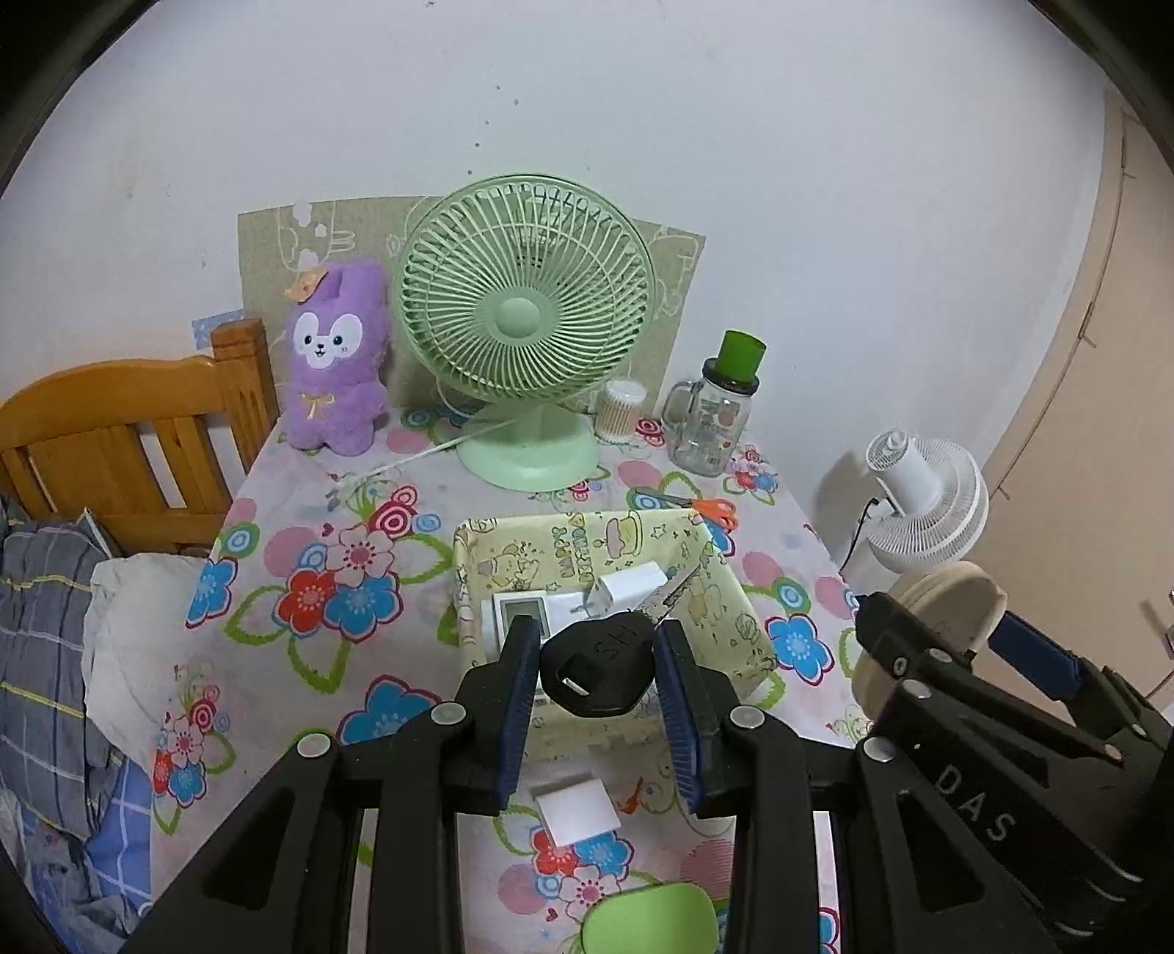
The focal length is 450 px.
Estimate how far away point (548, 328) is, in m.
0.327
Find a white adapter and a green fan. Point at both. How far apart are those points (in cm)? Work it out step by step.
White adapter: at (629, 588), depth ≈ 35.3 cm
Green fan: at (525, 323), depth ≈ 32.1 cm
Offset across the image ≈ 22.0 cm
Depth offset = 35.3 − 32.1 = 3.2 cm
Total distance = √(offset across the image² + depth offset²) = √(22.0² + 3.2²) = 22.2 cm
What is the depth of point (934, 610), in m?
0.123
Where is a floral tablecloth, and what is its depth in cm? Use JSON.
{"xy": [309, 558], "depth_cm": 36.7}
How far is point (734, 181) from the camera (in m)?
0.438
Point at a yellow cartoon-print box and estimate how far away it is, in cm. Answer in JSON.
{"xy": [588, 536], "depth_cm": 35.0}
